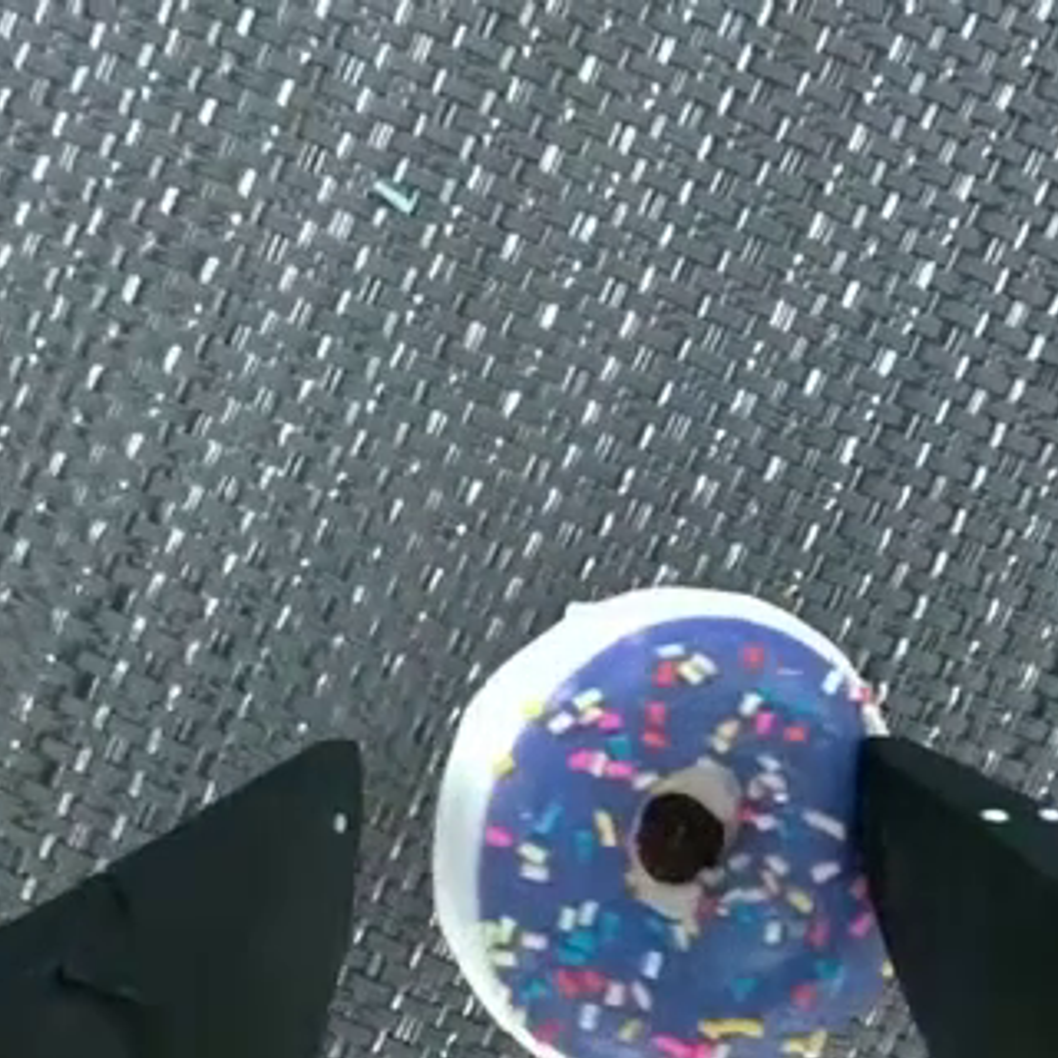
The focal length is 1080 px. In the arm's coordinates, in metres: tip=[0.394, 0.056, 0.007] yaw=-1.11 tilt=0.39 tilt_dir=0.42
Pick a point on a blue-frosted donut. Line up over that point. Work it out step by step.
Blue-frosted donut: at (679, 980)
Going straight down, the gripper lands at: (620, 793)
Offset right in the image ≈ 0.005 m
Offset up in the image ≈ -0.016 m
Image right, in the arm's axes = (cos(yaw), sin(yaw)) = (cos(-1.11), sin(-1.11)) = (0.445, -0.896)
Image up, in the arm's axes = (-sin(yaw), cos(yaw)) = (0.896, 0.445)
Move = offset right × image right + offset up × image up = 0.005 × (0.445, -0.896) + (-0.016) × (0.896, 0.445) = (-0.012, -0.012) m
Target = tip + move = (0.394, 0.056) + (-0.012, -0.012) = (0.382, 0.044) m
Distance to move = √((-0.012)² + (-0.012)²) = 0.017 m
Lined up already (within 0.02 m)? 0.017 < 0.02, so yes
